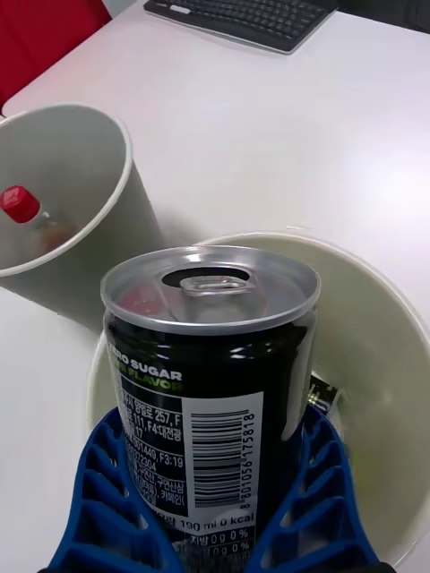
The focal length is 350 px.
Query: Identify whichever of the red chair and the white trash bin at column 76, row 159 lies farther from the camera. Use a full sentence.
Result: Comparing the red chair with the white trash bin at column 76, row 159, the object at greater depth is the red chair.
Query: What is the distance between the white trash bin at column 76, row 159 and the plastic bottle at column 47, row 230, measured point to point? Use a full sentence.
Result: The vector from the white trash bin at column 76, row 159 to the plastic bottle at column 47, row 230 has a length of 101 mm.
